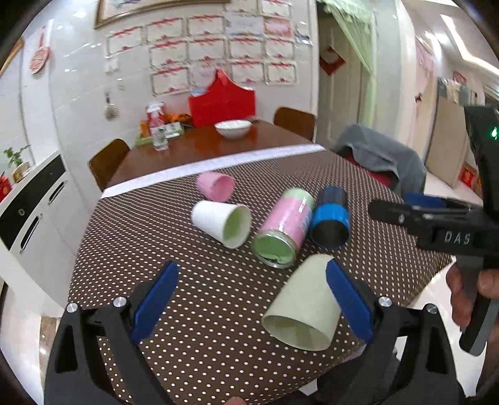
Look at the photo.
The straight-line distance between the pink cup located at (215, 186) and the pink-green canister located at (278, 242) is 21.8 centimeters.
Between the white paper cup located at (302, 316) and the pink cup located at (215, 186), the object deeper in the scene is the pink cup.
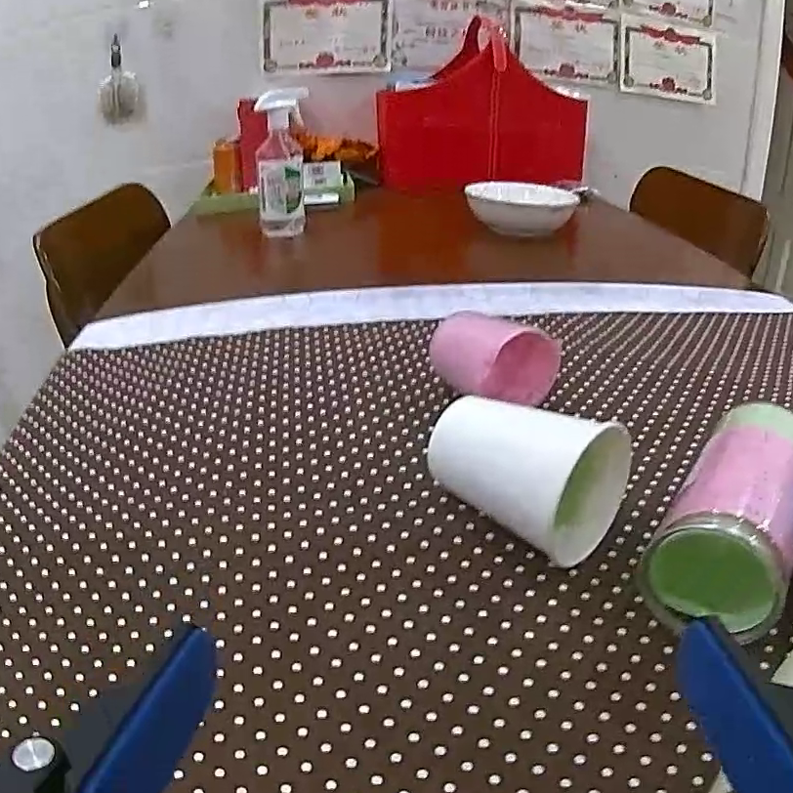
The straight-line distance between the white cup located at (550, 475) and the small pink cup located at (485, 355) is 14.1 centimeters.
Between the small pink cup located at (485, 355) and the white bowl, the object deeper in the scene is the white bowl.
